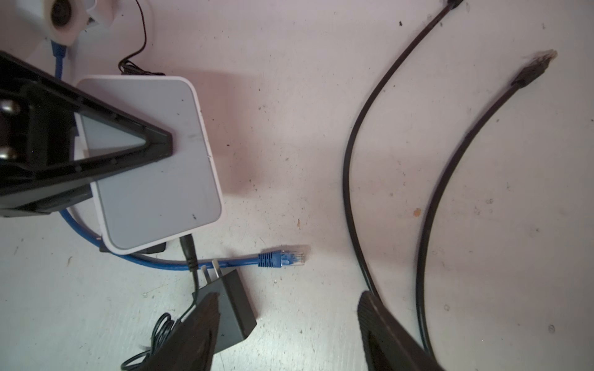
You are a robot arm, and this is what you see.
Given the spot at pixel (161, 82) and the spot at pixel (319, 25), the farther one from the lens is the spot at pixel (319, 25).
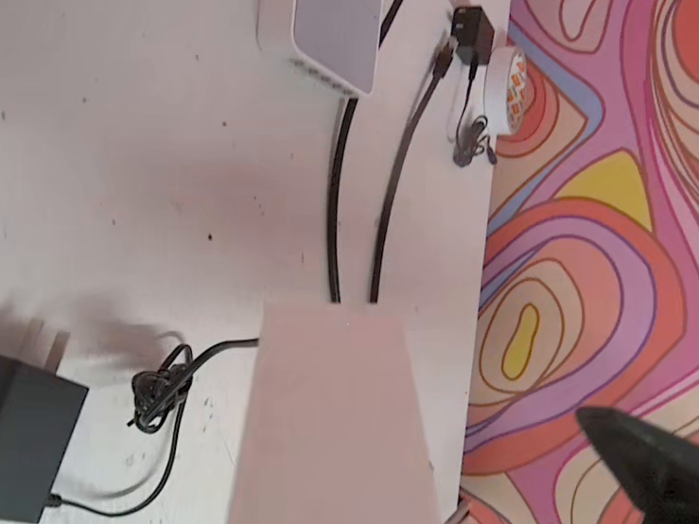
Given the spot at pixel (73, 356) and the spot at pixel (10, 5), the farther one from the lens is the spot at pixel (73, 356).
